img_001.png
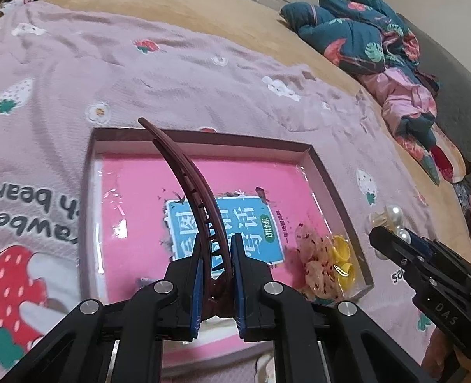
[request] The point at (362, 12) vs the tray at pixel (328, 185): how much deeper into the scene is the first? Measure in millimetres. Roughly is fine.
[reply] About 511 mm.
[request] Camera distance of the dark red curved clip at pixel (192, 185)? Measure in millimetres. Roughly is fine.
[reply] About 102 mm.
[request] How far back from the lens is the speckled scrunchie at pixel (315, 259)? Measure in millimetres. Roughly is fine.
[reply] About 244 mm.
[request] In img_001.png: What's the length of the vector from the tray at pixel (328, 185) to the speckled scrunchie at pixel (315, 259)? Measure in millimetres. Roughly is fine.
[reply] About 124 mm.
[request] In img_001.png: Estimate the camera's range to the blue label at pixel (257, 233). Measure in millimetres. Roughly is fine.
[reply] About 263 mm.
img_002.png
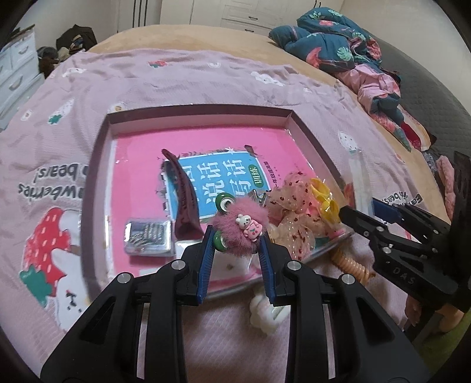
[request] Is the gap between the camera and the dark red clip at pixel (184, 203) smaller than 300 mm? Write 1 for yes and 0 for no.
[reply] 1
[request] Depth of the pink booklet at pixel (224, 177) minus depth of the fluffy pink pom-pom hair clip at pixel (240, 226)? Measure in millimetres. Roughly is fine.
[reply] About 111 mm.
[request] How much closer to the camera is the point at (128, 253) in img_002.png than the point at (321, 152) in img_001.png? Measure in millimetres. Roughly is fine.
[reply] 271 mm.
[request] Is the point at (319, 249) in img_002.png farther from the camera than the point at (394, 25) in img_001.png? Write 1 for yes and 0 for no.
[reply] 0
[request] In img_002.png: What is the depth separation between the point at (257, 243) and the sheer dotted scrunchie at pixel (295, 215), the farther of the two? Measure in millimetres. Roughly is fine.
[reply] About 77 mm.
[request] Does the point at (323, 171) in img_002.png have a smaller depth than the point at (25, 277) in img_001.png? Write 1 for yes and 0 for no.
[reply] 0
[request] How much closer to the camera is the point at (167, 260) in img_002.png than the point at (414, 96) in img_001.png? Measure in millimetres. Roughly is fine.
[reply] 542 mm.
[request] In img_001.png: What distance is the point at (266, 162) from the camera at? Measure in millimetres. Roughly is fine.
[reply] About 339 mm.
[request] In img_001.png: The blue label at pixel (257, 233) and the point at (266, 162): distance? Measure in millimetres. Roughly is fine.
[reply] About 117 mm.
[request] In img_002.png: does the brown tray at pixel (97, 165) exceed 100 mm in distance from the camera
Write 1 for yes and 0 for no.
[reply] 1
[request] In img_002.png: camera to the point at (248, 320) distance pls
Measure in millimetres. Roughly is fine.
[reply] About 134 mm.
